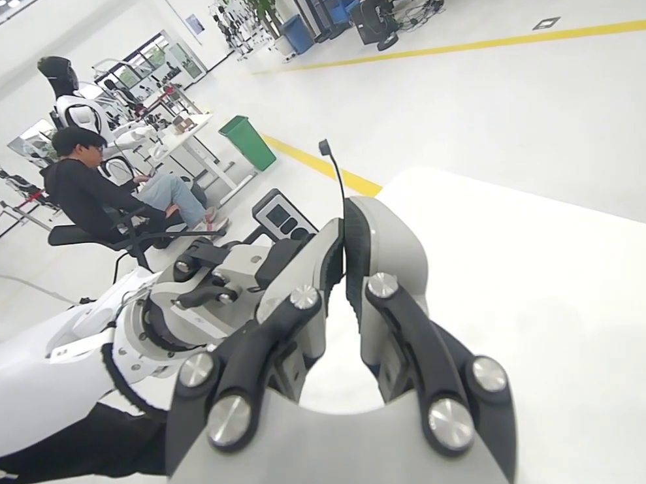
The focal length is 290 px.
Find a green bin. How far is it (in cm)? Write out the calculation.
Position in the image: (237, 130)
Opposite edges: (229, 121), (271, 163)
Size in the image = √((271 - 229)² + (163 - 121)²) = 59 px
Real size ≈ 49.9 cm
Distance = focal length · real size / size in the image = 290 · 49.9 / 59 = 245.3 cm
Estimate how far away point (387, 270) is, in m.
0.094
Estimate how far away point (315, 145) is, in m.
2.509
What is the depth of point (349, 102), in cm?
278.5
